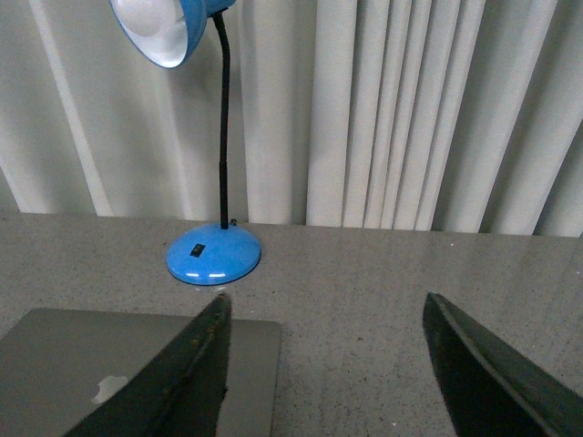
Does the laptop at pixel (61, 355) sit on the left-hand side of the gripper in this picture? (yes/no)
Answer: yes
Is it a move to the right to line the TCP up with the dark pole at pixel (217, 17)? (yes/no)
Answer: no
Vertical misalignment, gripper frame, to the laptop at pixel (61, 355): how much and which way?
Answer: Nudge it 24.8 centimeters down.
